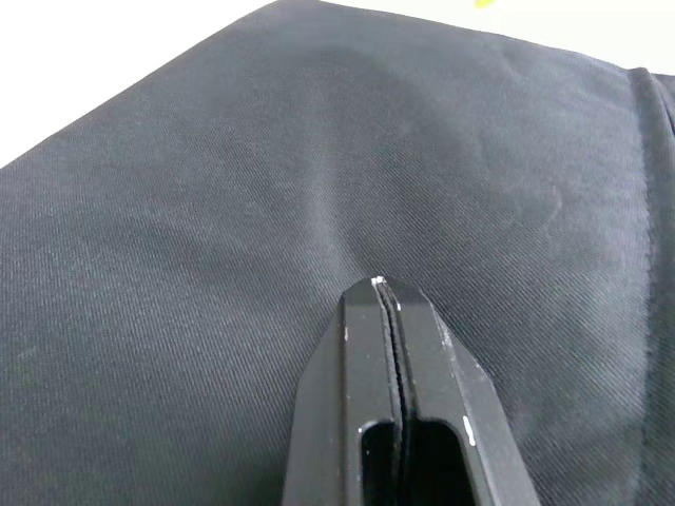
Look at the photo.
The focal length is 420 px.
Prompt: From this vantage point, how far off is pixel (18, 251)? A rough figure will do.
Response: Roughly 4 in.

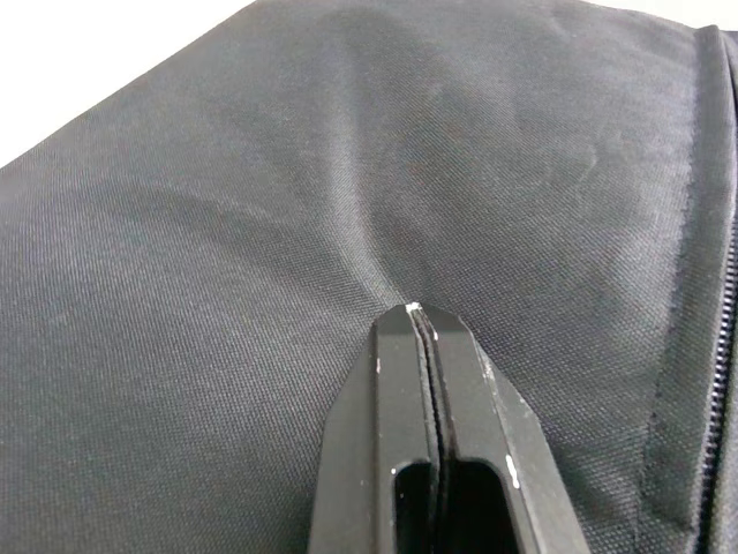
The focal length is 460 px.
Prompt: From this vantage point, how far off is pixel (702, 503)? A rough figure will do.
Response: Roughly 3 in.

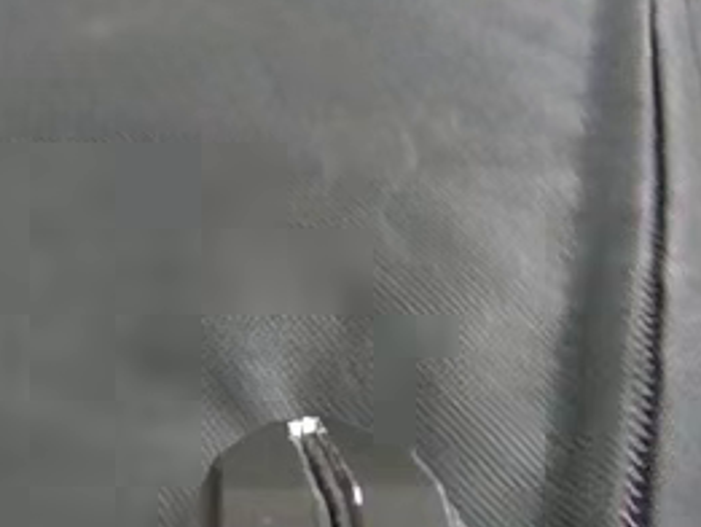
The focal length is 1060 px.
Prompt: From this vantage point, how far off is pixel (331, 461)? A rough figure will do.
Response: Roughly 3 in.

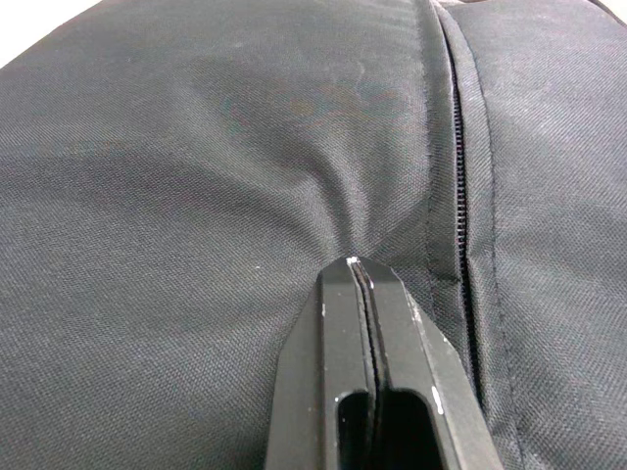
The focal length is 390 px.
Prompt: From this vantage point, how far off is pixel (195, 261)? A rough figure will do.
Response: Roughly 4 in.

